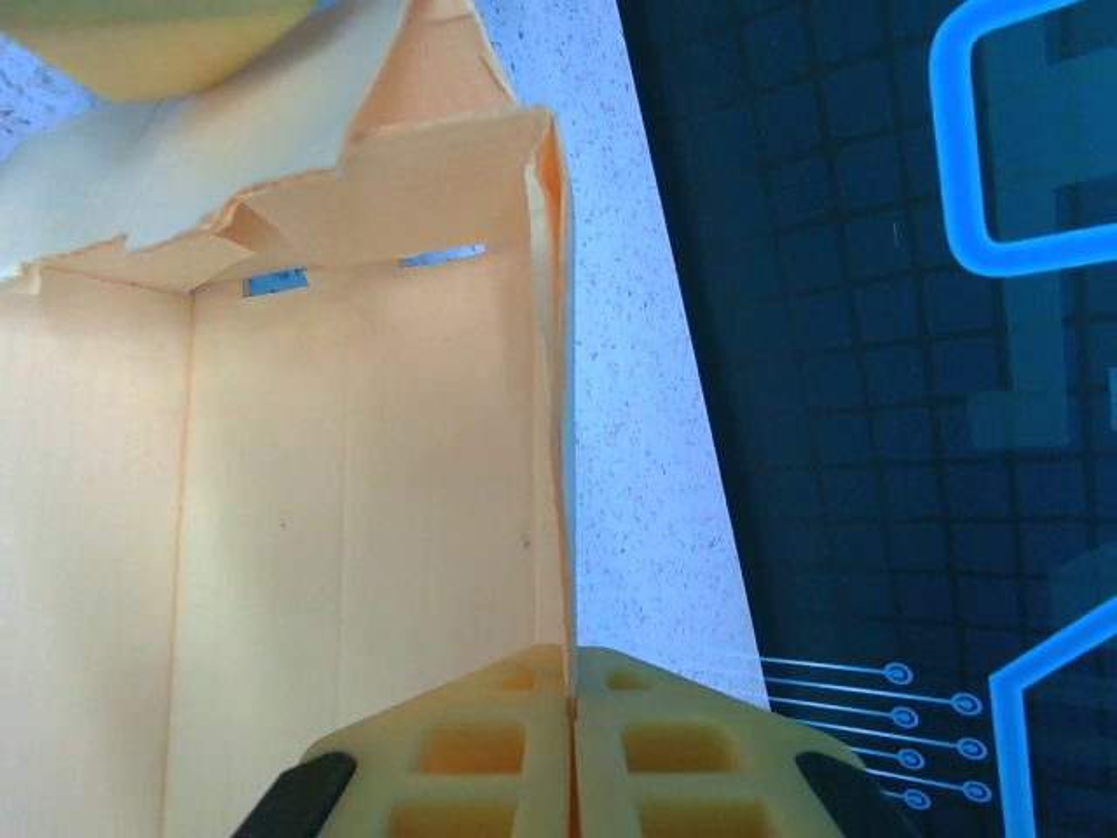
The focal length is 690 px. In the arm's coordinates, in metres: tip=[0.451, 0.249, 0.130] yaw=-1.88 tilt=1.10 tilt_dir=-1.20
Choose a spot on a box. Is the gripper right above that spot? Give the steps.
Box: at (351, 491)
Where the gripper would land: (169, 620)
Offset right in the picture ≈ 0.015 m
Offset up in the picture ≈ 0.028 m
Picture right, in the arm's axes = (cos(yaw), sin(yaw)) = (cos(-1.88), sin(-1.88)) = (-0.304, -0.953)
Picture up, in the arm's axes = (-sin(yaw), cos(yaw)) = (0.953, -0.304)
Move = offset right × picture right + offset up × picture up = 0.015 × (-0.304, -0.953) + 0.028 × (0.953, -0.304) = (0.022, -0.023) m
New position = tip + move = (0.451, 0.249) + (0.022, -0.023) = (0.473, 0.226) m
Length of the move = √(0.022² + (-0.023)²) = 0.032 m
Lined up (within 0.02 m)? 0.032 ≥ 0.02, so no
